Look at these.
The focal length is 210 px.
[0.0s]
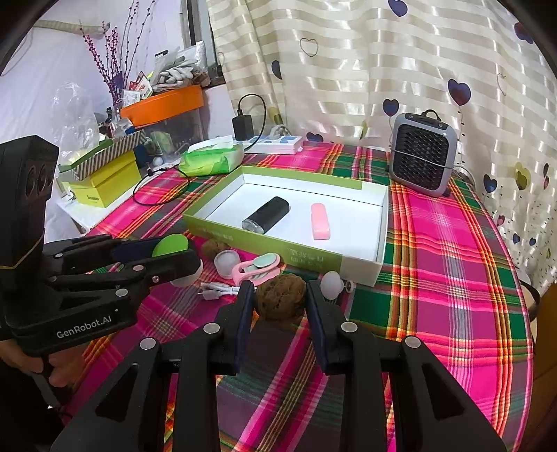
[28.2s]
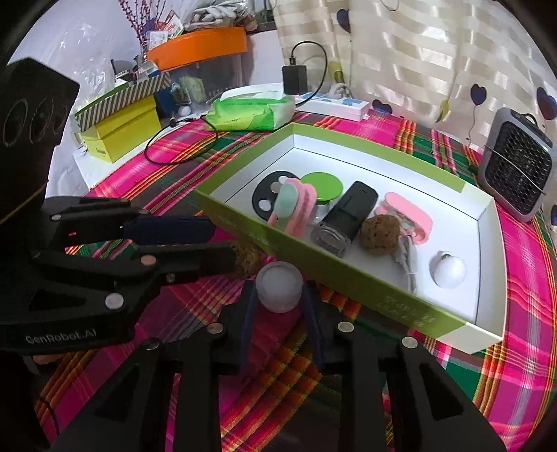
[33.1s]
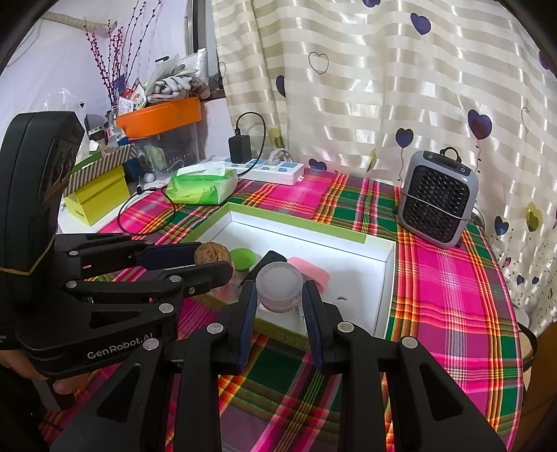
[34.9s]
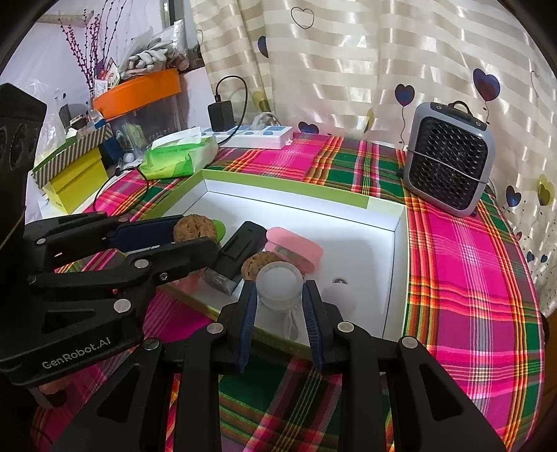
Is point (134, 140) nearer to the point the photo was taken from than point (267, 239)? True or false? False
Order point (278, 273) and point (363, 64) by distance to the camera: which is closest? point (278, 273)
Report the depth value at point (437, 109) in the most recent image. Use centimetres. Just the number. 16.4
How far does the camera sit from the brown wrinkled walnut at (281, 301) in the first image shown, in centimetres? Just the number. 10.2
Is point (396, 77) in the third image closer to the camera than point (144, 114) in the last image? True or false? True
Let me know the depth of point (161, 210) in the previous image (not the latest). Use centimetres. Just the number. 38.5
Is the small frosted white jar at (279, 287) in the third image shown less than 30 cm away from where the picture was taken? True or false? True
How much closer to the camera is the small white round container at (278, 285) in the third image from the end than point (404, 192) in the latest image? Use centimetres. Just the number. 13.7
